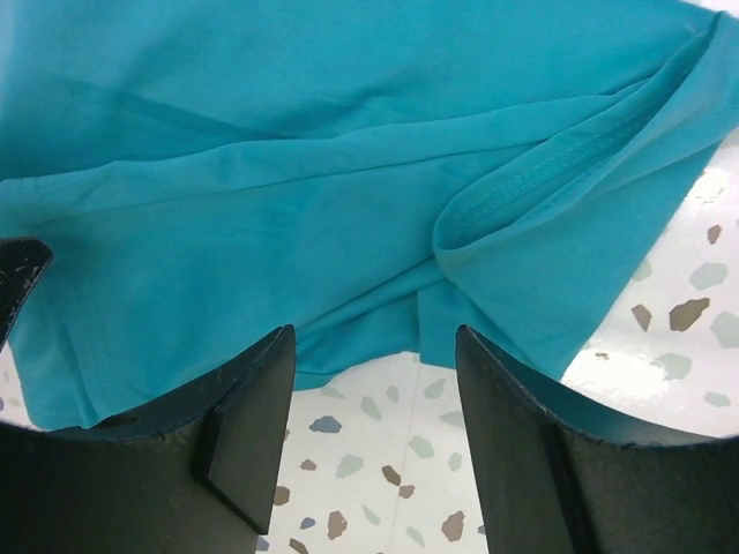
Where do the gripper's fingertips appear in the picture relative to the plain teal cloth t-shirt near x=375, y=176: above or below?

below

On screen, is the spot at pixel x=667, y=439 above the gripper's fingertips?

no

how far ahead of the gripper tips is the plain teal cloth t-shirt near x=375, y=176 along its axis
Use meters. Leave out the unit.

0.090

